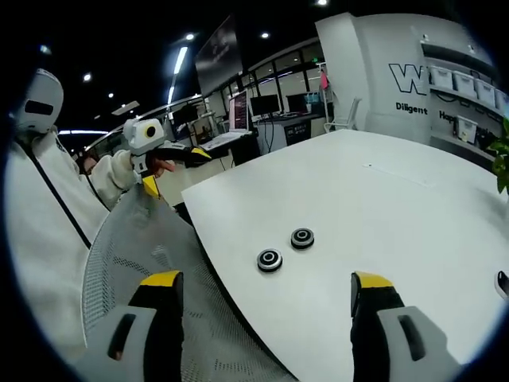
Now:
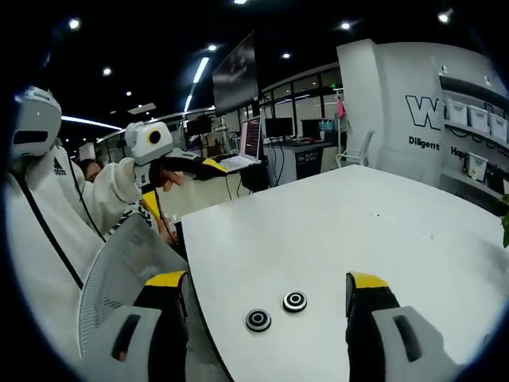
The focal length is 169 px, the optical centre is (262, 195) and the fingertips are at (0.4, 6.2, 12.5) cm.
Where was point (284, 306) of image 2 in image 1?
[292, 244]
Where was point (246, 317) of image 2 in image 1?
[257, 258]
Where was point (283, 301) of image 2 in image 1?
[291, 239]
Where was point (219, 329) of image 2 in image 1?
[230, 279]
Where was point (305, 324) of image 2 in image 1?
[314, 261]
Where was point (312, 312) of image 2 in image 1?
[320, 247]
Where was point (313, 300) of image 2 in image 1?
[319, 237]
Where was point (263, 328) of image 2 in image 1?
[274, 266]
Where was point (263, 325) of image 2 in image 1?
[275, 264]
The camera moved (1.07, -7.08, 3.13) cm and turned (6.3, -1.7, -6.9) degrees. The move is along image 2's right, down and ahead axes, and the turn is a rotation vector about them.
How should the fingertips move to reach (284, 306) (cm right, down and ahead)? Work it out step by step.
Same point in image 1: (292, 244)
Lens distortion: too large to triangulate
Estimated depth: about 25.6 cm
Right of the camera: about 4.0 cm
Down from the camera: about 20.2 cm
Offset = (right, down, depth) - fingertips = (4.0, 20.2, 25.6) - (0.4, 6.2, 12.5) = (3.6, 14.0, 13.1) cm
Between the fingers? no
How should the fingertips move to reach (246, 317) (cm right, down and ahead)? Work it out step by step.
Same point in image 1: (257, 258)
Lens distortion: too large to triangulate
Estimated depth: about 23.1 cm
Right of the camera: about -2.7 cm
Down from the camera: about 20.9 cm
Offset = (right, down, depth) - fingertips = (-2.7, 20.9, 23.1) - (0.4, 6.2, 12.5) = (-3.1, 14.7, 10.6) cm
Between the fingers? no
